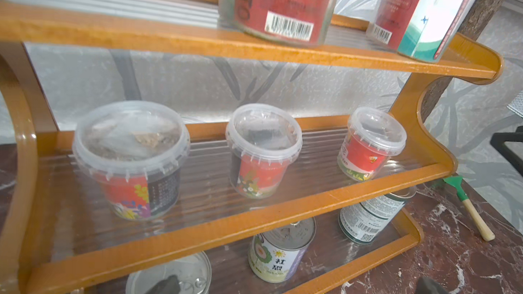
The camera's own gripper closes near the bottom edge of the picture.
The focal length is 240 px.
Prompt: sideways and vertical correction to aim the gripper at the red-labelled cup near (263, 132) (millimetres)?
Response: left: 28 millimetres, up: 5 millimetres

Prompt: Would lining up on the can near (278, 247) mean heading right? Reply YES or NO.
Response: NO

Prompt: What's the remaining forward stroke to the red-labelled cup near (263, 132) (millimetres)?
Response: roughly 143 millimetres

